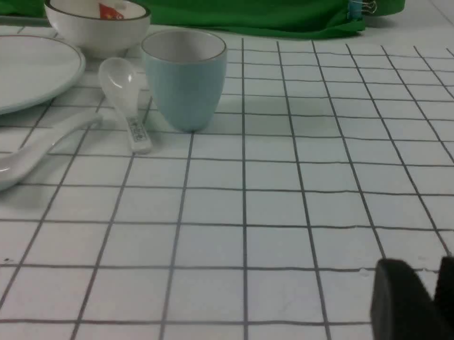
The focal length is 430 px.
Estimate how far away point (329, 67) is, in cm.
55.5
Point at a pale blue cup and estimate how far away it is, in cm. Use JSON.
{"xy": [186, 80], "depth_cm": 36.6}
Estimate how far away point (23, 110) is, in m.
0.423
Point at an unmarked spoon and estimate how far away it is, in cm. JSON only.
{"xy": [13, 157], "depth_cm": 36.2}
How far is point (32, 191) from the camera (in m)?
0.333
